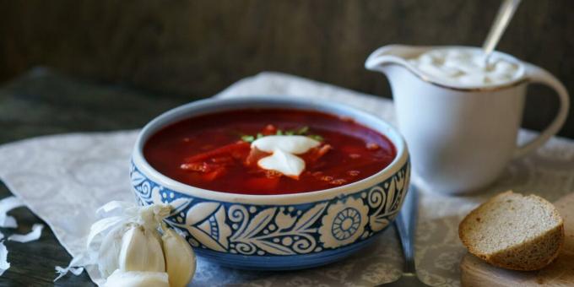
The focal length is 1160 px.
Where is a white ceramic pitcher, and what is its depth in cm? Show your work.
Location: (461, 121)
Edges: (365, 65), (545, 141)
Span in pixels = √((545 - 365)² + (141 - 65)²) = 195 px
True span ≈ 13.3 cm
Distance from the camera = focal length × true span / span in pixels = 1160 × 13.3 / 195 = 79.1 cm
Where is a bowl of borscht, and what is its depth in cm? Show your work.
Location: (272, 180)
Edges: (130, 172), (406, 187)
Span in pixels = √((406 - 130)² + (187 - 172)²) = 276 px
True span ≈ 16.5 cm
Distance from the camera = focal length × true span / span in pixels = 1160 × 16.5 / 276 = 69.3 cm
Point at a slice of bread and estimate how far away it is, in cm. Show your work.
Location: (514, 231)
Edges: (458, 229), (563, 234)
Span in pixels = √((563 - 458)² + (234 - 229)²) = 105 px
True span ≈ 6.2 cm
Distance from the camera = focal length × true span / span in pixels = 1160 × 6.2 / 105 = 68.5 cm
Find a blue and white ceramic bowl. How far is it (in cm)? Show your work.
Location: (277, 213)
Edges: (135, 193), (398, 208)
Span in pixels = √((398 - 135)² + (208 - 193)²) = 263 px
True span ≈ 15.1 cm
Distance from the camera = focal length × true span / span in pixels = 1160 × 15.1 / 263 = 66.6 cm
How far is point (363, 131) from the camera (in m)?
0.77
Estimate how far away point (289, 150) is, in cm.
71.9
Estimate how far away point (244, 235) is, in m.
0.65
